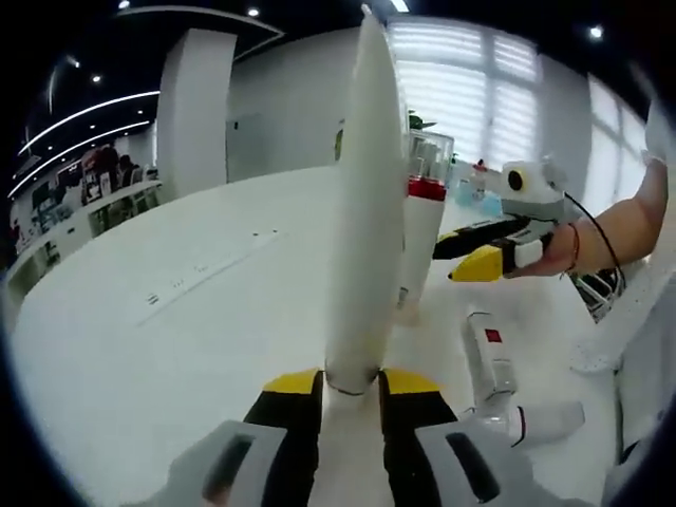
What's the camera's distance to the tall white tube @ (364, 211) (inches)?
~2.7 in

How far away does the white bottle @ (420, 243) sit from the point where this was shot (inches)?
~6.2 in

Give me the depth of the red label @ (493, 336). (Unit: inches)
~6.0 in

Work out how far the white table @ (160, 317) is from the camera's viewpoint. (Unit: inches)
~6.6 in

